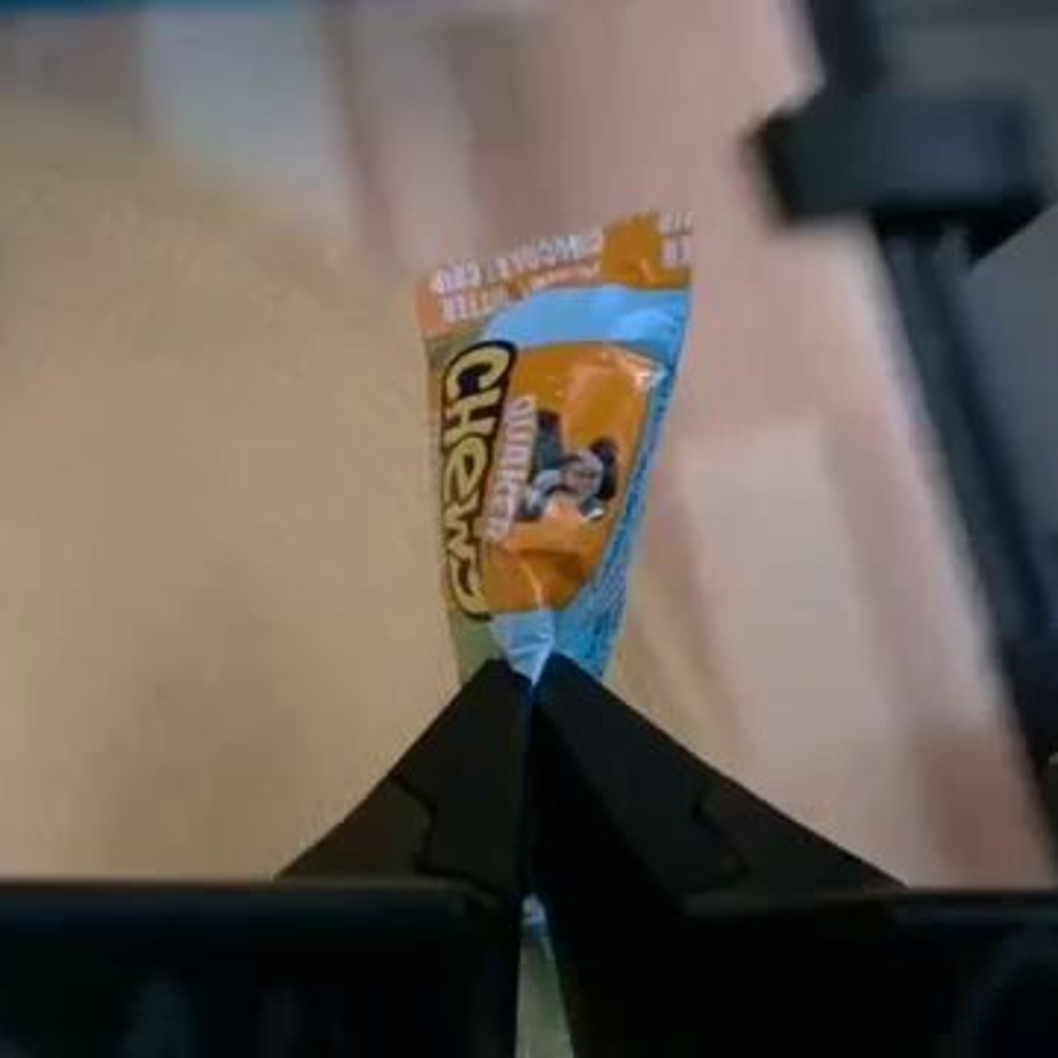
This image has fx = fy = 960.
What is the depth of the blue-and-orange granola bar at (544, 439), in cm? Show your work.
Physical size ≈ 2.7 cm
Endpoints: (433, 434), (656, 445)
Apparent size = √((656 - 433)² + (445 - 434)²) = 223 px
Distance from the camera = focal length · physical size / apparent size = 960 · 2.7 / 223 = 11.6 cm
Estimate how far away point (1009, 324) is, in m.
0.19
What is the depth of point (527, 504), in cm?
10.9
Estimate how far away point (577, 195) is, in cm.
19.1
